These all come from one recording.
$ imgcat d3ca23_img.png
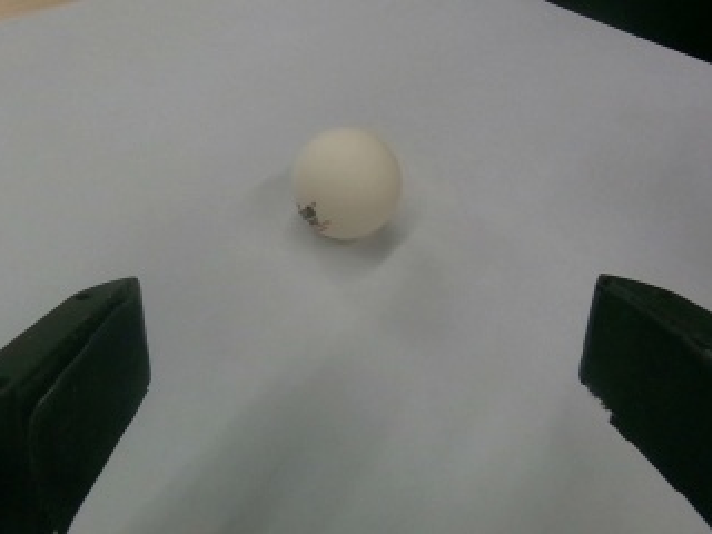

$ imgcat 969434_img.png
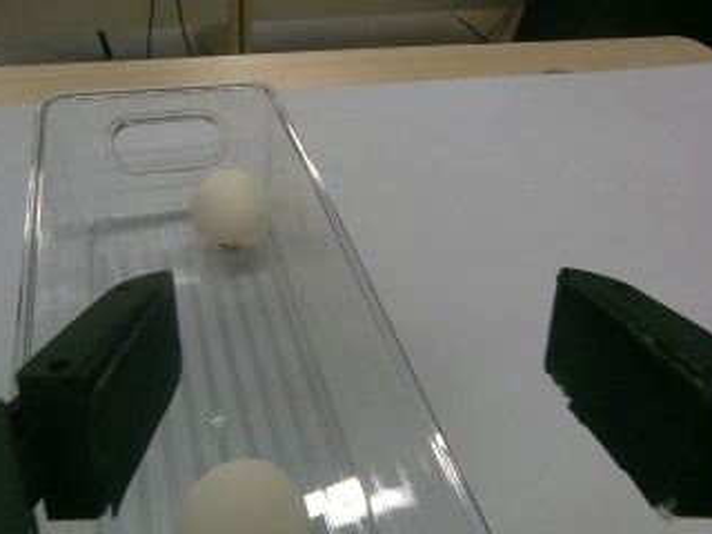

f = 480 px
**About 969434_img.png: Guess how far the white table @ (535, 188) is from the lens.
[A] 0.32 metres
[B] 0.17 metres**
A

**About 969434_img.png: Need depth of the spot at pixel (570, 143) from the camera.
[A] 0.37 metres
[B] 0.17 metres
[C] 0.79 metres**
A

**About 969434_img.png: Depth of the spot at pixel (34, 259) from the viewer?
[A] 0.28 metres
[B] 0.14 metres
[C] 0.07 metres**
B

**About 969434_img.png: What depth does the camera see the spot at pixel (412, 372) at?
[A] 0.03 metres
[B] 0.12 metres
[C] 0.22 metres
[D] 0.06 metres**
C

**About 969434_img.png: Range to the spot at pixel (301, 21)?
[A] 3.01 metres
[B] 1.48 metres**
B

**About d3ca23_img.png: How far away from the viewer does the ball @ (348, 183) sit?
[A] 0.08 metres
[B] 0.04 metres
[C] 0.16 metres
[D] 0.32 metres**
C

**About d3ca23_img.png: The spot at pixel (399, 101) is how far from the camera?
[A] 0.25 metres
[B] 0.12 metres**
A

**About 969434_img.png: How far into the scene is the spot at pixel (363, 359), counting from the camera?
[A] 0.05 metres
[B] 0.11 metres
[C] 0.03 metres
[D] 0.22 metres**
D

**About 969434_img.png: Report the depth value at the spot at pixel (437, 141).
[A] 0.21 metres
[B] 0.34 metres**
B

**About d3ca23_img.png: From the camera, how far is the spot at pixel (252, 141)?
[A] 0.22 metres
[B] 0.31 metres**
A

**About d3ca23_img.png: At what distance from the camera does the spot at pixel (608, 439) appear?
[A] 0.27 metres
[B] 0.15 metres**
B

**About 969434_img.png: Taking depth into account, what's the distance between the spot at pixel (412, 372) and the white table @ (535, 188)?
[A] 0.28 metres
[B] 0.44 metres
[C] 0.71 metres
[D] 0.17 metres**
D

